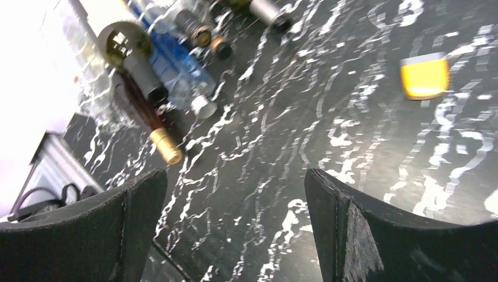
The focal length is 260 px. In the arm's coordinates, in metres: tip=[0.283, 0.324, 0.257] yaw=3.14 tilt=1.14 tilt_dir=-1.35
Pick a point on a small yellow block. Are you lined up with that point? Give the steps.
Small yellow block: pixel (424, 69)
Spot straight below the gripper: (315, 188)
Error right in the image ~ 0.147 m
Error up in the image ~ 0.141 m
Image right, in the arm's axes = (cos(yaw), sin(yaw)) = (cos(3.14), sin(3.14)) = (-1.000, 0.002)
Image up, in the arm's axes = (-sin(yaw), cos(yaw)) = (-0.002, -1.000)
Move = error right * image right + error up * image up = 0.147 * (-1.000, 0.002) + 0.141 * (-0.002, -1.000) = (-0.147, -0.141) m
New position = tip + move = (0.283, 0.324) + (-0.147, -0.141) = (0.136, 0.183) m
Length of the move = sqrt((-0.147)**2 + (-0.141)**2) = 0.204 m
Lined up (within 0.02 m)? 0.204 >= 0.02, so no
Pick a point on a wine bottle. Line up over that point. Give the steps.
Wine bottle: pixel (262, 12)
Spot straight below the gripper: (315, 188)
Error right in the image ~ -0.050 m
Error up in the image ~ 0.261 m
Image right, in the arm's axes = (cos(yaw), sin(yaw)) = (cos(3.14), sin(3.14)) = (-1.000, 0.002)
Image up, in the arm's axes = (-sin(yaw), cos(yaw)) = (-0.002, -1.000)
Move = error right * image right + error up * image up = -0.050 * (-1.000, 0.002) + 0.261 * (-0.002, -1.000) = (0.049, -0.261) m
New position = tip + move = (0.283, 0.324) + (0.049, -0.261) = (0.332, 0.063) m
Length of the move = sqrt(0.049**2 + (-0.261)**2) = 0.266 m
Lined up to begin with (within 0.02 m)? 0.266 >= 0.02, so no
